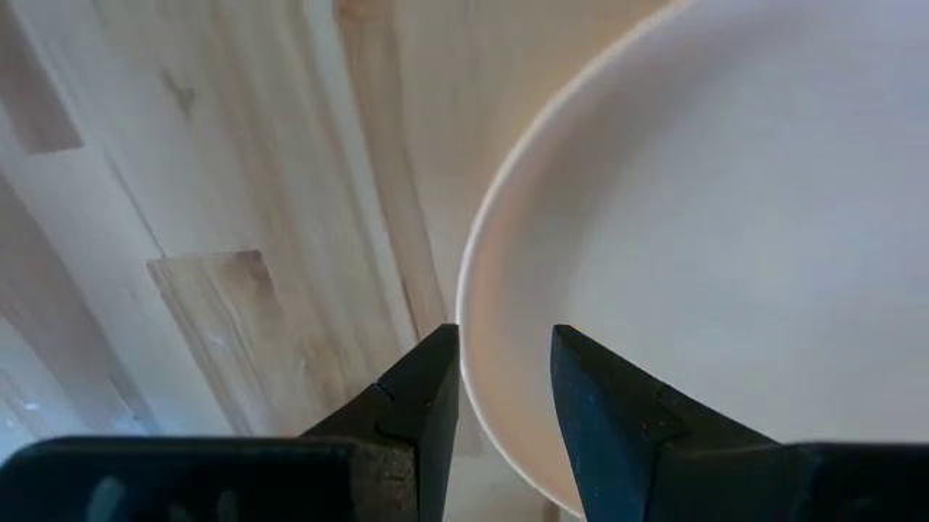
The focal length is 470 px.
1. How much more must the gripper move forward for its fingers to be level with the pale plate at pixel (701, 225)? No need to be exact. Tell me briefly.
0.03 m from the fingertips.
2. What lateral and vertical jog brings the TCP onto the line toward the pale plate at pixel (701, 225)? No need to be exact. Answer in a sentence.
Translate 0.06 m to the right and 0.02 m up.
